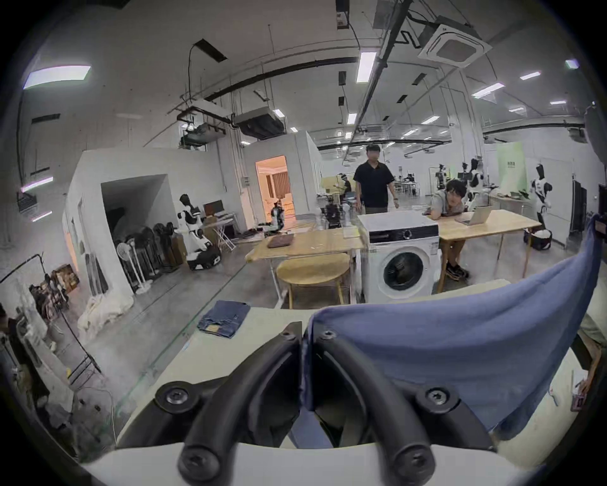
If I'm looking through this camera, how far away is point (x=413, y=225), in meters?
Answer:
1.163 meters
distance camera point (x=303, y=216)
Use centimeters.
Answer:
613.1 centimeters
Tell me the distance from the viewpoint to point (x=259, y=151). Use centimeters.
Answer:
558.8 centimeters
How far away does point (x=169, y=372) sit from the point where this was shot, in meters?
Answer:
0.529 meters
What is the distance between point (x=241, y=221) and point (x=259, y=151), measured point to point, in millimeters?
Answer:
2502 millimeters
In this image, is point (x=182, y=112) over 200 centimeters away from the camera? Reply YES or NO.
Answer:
YES
